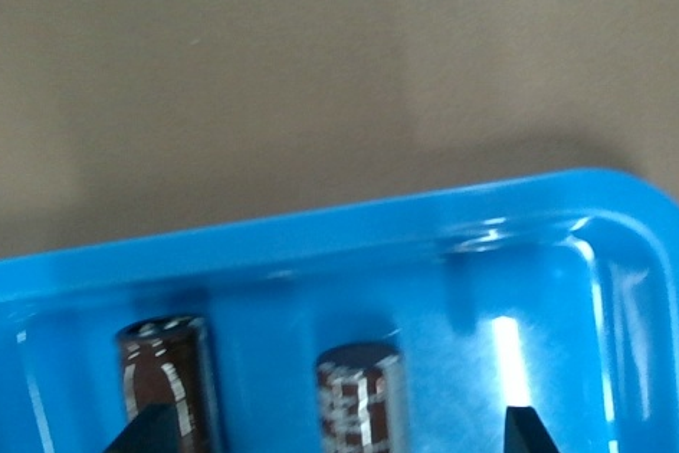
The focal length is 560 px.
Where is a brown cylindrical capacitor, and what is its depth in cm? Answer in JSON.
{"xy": [360, 376], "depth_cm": 17.3}
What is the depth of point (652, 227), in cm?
15.9
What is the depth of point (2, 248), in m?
0.210
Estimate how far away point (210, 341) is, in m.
0.206
